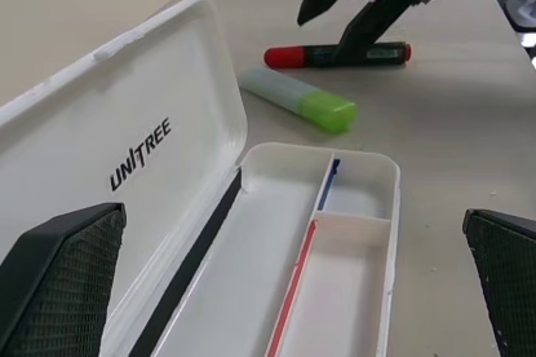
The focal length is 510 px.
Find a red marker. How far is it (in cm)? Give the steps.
Position in the image: (385, 53)
Edge pixels: (265, 57), (411, 53)
Span in the image = √((411 − 265)² + (57 − 53)²) = 146 px
Real span ≈ 12.4 cm
Depth = focal length × real span / span in the image = 510 × 12.4 / 146 = 43.3 cm
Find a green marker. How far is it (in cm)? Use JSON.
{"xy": [317, 105], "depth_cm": 34.2}
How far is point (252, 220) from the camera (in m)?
0.253
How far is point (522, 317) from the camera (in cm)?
8.1
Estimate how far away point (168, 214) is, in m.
0.224
